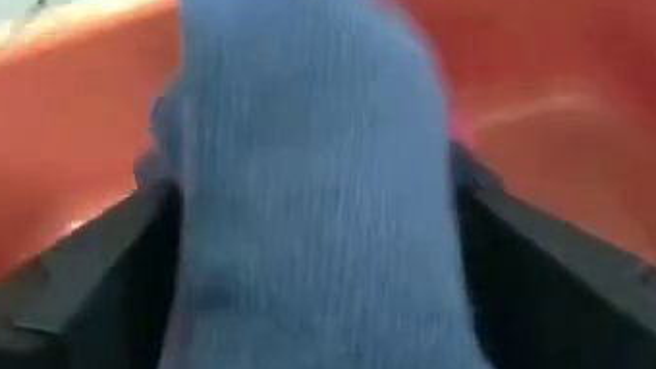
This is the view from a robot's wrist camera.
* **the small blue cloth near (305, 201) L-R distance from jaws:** Left 0.4 cm
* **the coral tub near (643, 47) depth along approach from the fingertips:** 3.0 cm
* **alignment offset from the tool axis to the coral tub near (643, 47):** Right 7.0 cm, up 2.3 cm
